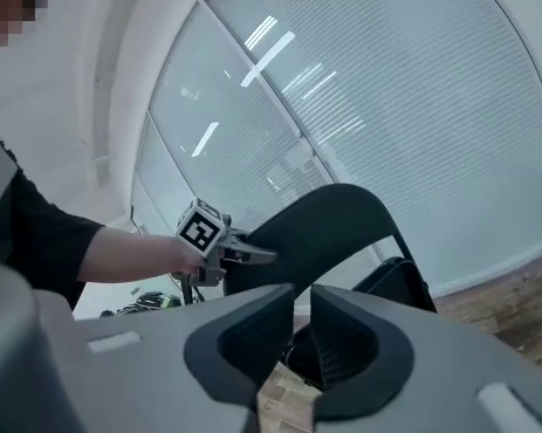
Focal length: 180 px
1. Which one is deeper in the image, the chair at [328, 221] or the spot at pixel [253, 178]?
The spot at pixel [253, 178].
2. Which one is deeper in the image, the spot at pixel [351, 160] or the spot at pixel [297, 208]?
The spot at pixel [351, 160].
3. Which one is deeper in the image, the spot at pixel [335, 137] or the spot at pixel [207, 93]?
The spot at pixel [207, 93].
